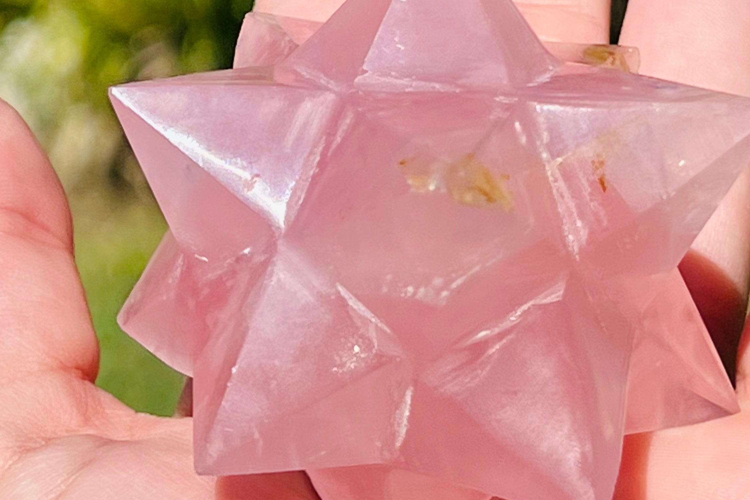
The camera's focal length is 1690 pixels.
depth of the translucent pink stone at column 429, row 251 ... 18 cm
camera range to pixel column 705, row 272 ... 22 cm
pixel column 639, row 240 z distance from camera ... 19 cm
pixel column 215, row 133 depth value ... 19 cm
pixel column 447, row 424 distance to camera ... 19 cm
